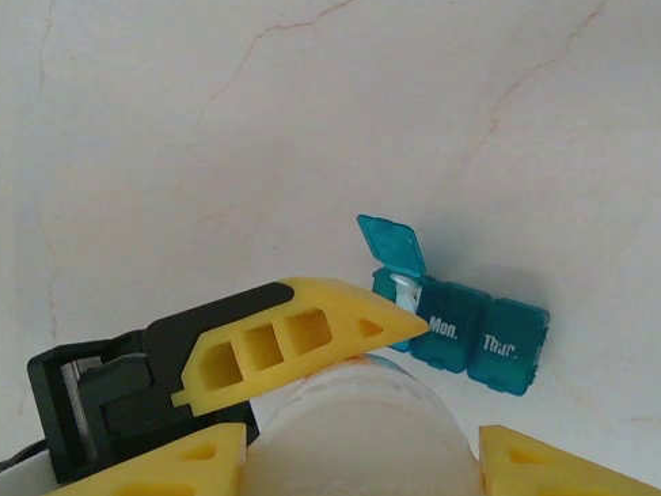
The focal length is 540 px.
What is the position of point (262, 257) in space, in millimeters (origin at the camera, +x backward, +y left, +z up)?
(-329, 41, -6)

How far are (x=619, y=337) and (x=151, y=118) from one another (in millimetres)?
320

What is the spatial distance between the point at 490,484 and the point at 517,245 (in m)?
0.195

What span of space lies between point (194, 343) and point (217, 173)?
22.8cm

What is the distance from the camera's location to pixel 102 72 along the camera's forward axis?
1.322 feet

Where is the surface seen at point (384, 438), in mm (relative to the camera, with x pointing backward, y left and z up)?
(-73, -8, -26)

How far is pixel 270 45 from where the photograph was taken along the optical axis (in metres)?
0.324

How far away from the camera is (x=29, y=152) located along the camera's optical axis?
45.2 cm

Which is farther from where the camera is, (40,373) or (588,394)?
(588,394)

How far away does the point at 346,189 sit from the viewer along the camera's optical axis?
11.77 inches

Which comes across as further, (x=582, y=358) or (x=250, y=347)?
(x=582, y=358)

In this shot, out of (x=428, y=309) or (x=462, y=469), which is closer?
(x=462, y=469)

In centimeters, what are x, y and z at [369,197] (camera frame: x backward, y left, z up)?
(-29.1, -2.2, 2.7)

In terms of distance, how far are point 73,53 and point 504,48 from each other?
32.9cm

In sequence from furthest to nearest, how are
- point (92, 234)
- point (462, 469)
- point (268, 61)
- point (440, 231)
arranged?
point (92, 234) > point (268, 61) > point (440, 231) > point (462, 469)

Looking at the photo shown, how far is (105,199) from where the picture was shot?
40.4 centimetres

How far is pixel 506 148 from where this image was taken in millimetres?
254

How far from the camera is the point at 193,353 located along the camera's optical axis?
13.3cm

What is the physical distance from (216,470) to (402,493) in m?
0.026

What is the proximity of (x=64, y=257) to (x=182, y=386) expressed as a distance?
347mm

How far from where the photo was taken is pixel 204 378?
133 mm

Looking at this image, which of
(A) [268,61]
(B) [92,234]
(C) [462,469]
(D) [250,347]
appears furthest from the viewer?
(B) [92,234]

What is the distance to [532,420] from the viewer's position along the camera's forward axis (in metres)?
0.248
